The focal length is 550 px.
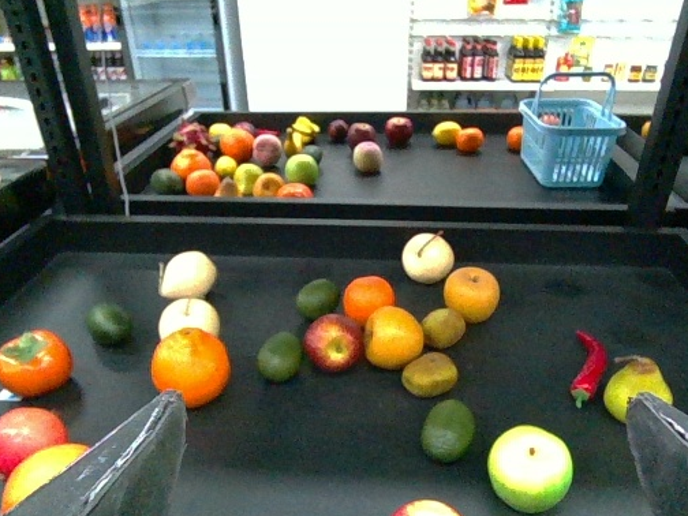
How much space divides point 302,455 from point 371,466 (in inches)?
3.23

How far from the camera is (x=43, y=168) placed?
107.6 cm

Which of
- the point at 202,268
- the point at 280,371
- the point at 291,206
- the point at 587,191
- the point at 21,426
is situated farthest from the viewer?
the point at 587,191

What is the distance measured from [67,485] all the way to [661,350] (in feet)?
2.854

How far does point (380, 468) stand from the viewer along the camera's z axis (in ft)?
1.955

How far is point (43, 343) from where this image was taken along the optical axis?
706 mm

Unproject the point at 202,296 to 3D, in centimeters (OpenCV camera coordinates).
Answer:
(-23.5, 6.6, 91.2)

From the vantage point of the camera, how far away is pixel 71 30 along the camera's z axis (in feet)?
3.090

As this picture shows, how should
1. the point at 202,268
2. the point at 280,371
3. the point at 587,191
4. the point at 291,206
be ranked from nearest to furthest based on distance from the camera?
the point at 280,371 < the point at 202,268 < the point at 291,206 < the point at 587,191

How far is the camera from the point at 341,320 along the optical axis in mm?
757

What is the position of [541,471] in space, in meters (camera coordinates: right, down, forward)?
(0.198, 0.214, 0.526)

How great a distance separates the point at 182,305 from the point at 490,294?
18.13 inches

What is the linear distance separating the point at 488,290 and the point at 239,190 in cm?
79.5

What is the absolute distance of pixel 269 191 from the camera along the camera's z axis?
1.392m

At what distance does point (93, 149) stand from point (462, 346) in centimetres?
75.8

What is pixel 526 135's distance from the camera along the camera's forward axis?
63.00 inches

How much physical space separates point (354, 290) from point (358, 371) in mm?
143

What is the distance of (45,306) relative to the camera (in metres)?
0.913

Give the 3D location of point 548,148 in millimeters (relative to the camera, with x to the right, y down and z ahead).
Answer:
(534, -287, 1423)

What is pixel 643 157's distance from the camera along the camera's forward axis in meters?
1.010

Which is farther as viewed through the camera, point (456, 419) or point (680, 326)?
point (680, 326)

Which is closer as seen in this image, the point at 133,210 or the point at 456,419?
the point at 456,419

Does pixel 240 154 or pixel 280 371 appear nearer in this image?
pixel 280 371
